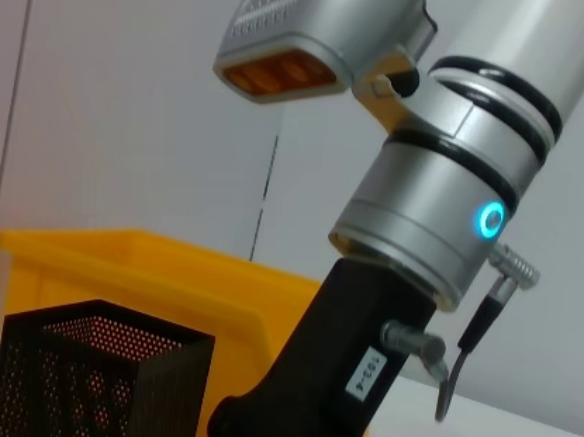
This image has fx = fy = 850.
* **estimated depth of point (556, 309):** 33.1 in.
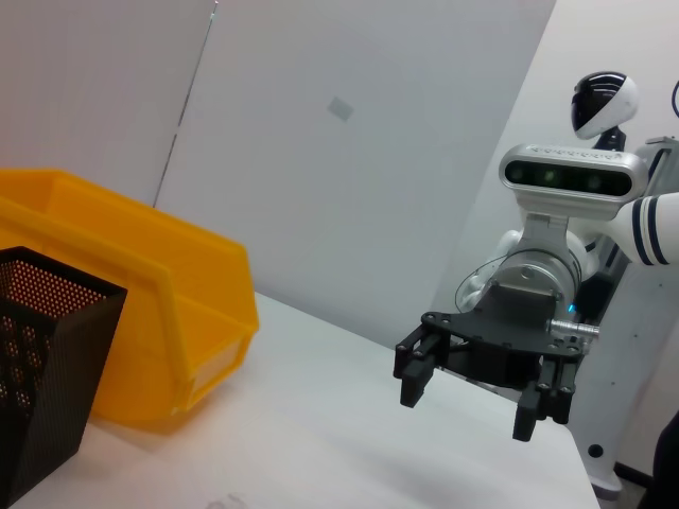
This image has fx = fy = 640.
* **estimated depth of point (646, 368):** 81.8 in.
